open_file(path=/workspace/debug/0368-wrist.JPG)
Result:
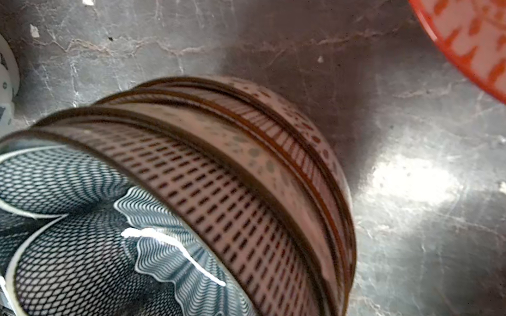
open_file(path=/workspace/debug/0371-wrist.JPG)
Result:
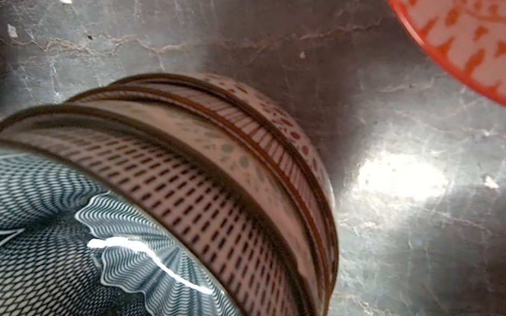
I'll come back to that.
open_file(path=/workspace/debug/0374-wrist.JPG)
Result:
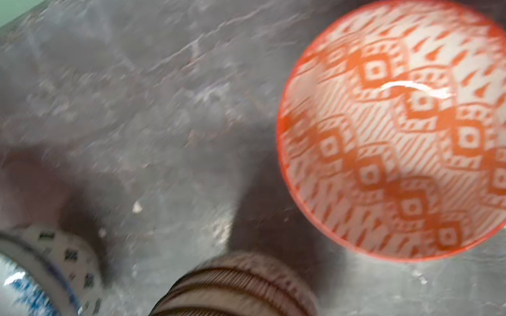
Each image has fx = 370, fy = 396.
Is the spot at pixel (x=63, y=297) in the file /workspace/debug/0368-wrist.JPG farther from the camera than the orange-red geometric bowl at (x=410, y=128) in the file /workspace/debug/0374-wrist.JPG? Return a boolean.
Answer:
False
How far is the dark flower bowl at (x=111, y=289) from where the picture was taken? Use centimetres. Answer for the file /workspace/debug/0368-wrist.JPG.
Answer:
15.3cm
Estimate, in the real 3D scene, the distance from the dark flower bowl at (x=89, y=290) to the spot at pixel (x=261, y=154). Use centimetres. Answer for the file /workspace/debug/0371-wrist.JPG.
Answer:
9.6cm
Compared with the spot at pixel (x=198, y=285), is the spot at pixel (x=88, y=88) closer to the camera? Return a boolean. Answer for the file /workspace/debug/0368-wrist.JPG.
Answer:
False
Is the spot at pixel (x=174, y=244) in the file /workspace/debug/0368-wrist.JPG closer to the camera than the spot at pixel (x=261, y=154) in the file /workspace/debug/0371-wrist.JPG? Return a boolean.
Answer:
False
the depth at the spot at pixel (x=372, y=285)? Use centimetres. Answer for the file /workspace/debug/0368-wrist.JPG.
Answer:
19.5cm
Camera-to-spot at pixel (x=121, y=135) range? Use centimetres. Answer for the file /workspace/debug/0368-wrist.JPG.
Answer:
8.8cm
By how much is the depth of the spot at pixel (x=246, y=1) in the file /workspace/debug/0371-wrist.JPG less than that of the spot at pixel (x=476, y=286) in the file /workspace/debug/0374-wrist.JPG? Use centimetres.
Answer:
6.9cm
